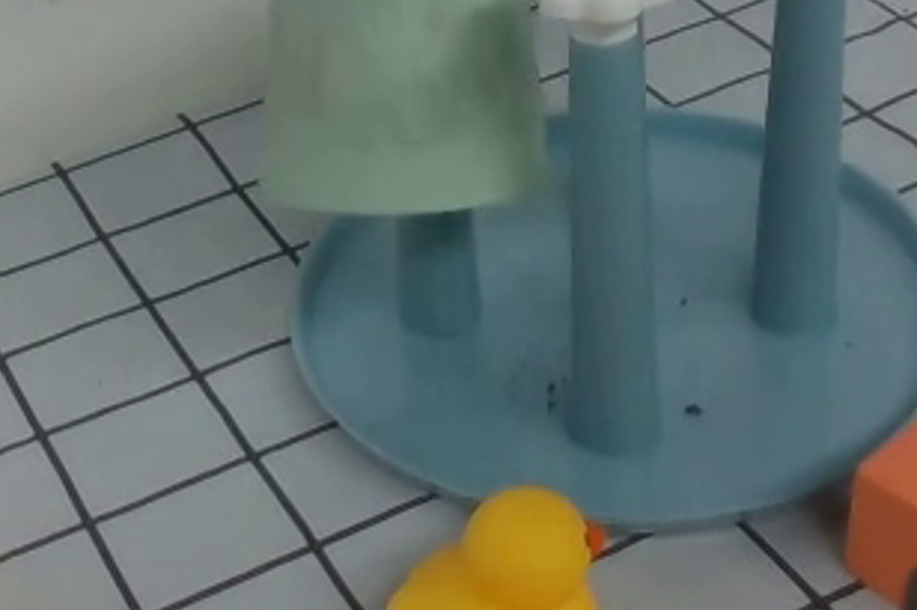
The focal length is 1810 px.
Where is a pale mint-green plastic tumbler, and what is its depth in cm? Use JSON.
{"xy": [403, 34], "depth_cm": 46.6}
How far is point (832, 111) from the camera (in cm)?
48.5
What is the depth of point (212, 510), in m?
0.504
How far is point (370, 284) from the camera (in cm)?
57.9
